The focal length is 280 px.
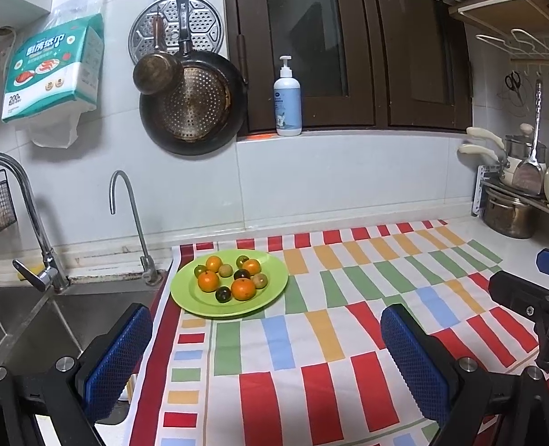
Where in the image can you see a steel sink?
(12, 327)

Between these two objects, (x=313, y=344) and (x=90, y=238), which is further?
(x=90, y=238)

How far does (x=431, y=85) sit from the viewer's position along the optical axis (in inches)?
25.79

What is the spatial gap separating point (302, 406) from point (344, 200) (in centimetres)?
50.4

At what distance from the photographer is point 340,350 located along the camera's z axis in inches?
13.60

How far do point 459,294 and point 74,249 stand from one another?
895 mm

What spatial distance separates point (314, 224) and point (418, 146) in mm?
354

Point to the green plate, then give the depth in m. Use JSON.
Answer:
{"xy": [270, 297], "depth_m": 0.442}

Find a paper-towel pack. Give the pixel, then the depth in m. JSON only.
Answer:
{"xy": [53, 69], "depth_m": 0.351}

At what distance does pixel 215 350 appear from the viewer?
36.0cm

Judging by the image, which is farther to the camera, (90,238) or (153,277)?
(90,238)

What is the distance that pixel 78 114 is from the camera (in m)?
0.44

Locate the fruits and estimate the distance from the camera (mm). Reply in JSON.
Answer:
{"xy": [243, 290], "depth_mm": 451}

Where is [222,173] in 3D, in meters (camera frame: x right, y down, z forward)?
(-0.115, -0.111, 0.602)

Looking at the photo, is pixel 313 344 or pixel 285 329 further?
pixel 285 329

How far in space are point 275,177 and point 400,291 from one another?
362mm

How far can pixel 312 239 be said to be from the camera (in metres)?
0.66

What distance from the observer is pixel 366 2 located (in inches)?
21.41

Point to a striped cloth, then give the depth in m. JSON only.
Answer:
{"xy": [315, 354], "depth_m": 0.344}

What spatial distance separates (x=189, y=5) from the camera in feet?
1.45

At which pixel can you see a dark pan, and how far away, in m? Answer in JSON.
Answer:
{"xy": [193, 110], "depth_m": 0.501}

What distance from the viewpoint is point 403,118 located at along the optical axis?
2.229ft

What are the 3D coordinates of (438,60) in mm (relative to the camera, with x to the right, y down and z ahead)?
(502, -495, 627)
